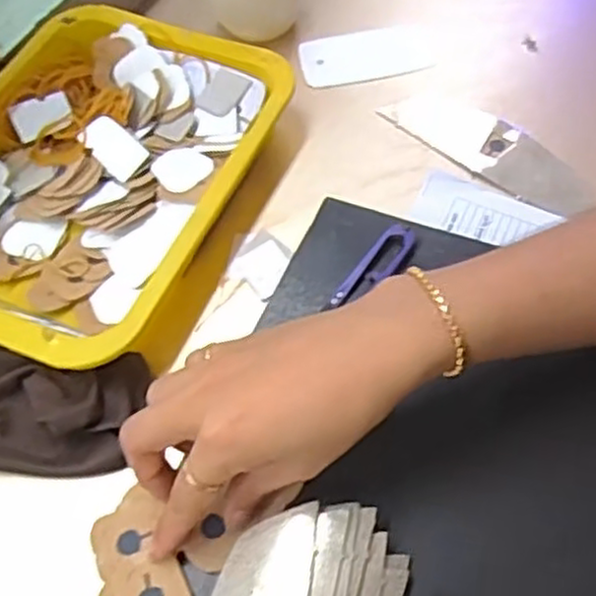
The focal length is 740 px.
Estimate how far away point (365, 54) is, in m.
0.574
